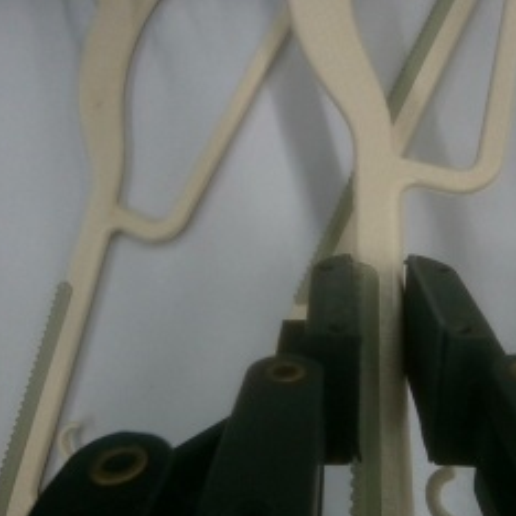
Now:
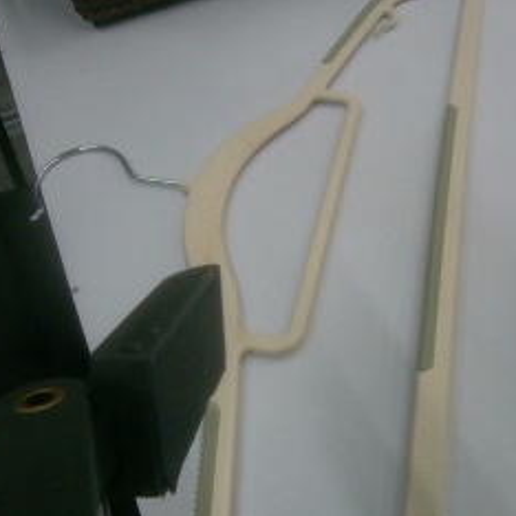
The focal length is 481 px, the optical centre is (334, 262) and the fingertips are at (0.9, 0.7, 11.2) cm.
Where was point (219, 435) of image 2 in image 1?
[66, 318]
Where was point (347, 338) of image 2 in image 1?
[234, 239]
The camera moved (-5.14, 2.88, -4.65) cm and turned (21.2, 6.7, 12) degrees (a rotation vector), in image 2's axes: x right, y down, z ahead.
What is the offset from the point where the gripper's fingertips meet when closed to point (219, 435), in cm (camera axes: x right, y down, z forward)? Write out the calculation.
In image 1: (66, 318)
Lens distortion: small
Without the rotation = (66, 318) rotated by (-21.2, -6.7, -12) degrees = (-20, 609)
Parallax in x = -20 - 219 = -239 px
Pixels from centre = -20 - 334 = -354 px
Depth = (focal length × move right - pixels from centre × move ahead) / parallax = (481 × (-5.14) - (-354) × (-4.65)) / (-239) = (-2472.34 - 1646.1) / (-239) = -4118.44 / (-239) = 17.2 cm
Right of the camera = (x - centre x) × depth / focal length = (219 - 334) × 17.2 / 481 = -4.1 cm
Down from the camera = (y - centre y) × depth / focal length = (435 - 262) × 17.2 / 481 = 6.2 cm
Offset = (right, down, depth) - fingertips = (-4.1, 6.2, 17.2) - (0.9, 0.7, 11.2) = (-5.0, 5.5, 6.0) cm
Between the fingers? no
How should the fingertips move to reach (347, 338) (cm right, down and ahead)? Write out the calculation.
In image 1: (234, 239)
Lens distortion: small
Without the rotation = (234, 239) rotated by (-21.2, -6.7, -12) degrees = (182, 454)
Parallax in x = 182 - 347 = -165 px
Pixels from centre = 182 - 334 = -152 px
Depth = (focal length × move right - pixels from centre × move ahead) / parallax = (481 × (-5.14) - (-152) × (-4.65)) / (-165) = (-2472.34 - 706.8) / (-165) = -3179.14 / (-165) = 19.3 cm
Right of the camera = (x - centre x) × depth / focal length = (347 - 334) × 19.3 / 481 = 0.5 cm
Down from the camera = (y - centre y) × depth / focal length = (338 - 262) × 19.3 / 481 = 3.0 cm
Offset = (right, down, depth) - fingertips = (0.5, 3.0, 19.3) - (0.9, 0.7, 11.2) = (-0.4, 2.3, 8.1) cm
Between the fingers? no
